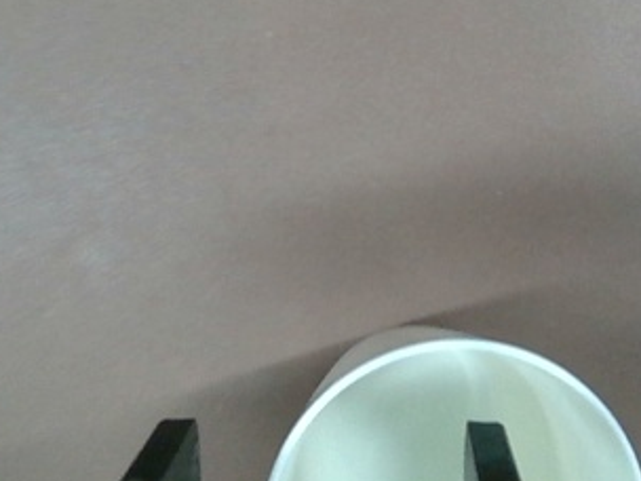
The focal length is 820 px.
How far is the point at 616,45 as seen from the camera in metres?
0.237

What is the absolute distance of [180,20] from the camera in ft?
0.778

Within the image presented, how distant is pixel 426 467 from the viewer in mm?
241

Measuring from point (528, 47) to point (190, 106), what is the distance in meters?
0.101

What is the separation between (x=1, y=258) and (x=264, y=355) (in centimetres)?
8.0

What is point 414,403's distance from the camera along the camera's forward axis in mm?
241

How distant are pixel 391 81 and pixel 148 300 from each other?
0.311 feet

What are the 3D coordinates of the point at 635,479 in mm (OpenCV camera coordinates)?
(63, 47, 161)

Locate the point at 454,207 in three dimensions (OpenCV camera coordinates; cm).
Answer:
(4.0, -1.0, 24.0)

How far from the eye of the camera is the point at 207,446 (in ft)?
0.798

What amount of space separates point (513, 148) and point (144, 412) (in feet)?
0.433

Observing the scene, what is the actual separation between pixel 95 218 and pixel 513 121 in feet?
0.410

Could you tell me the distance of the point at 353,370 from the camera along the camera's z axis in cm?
17.5

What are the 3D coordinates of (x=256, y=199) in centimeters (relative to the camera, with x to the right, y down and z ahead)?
(-1.8, -1.2, 24.0)

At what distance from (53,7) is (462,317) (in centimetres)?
14.9

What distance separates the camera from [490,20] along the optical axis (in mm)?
237

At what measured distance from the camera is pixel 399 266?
240mm

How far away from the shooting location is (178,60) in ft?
0.780
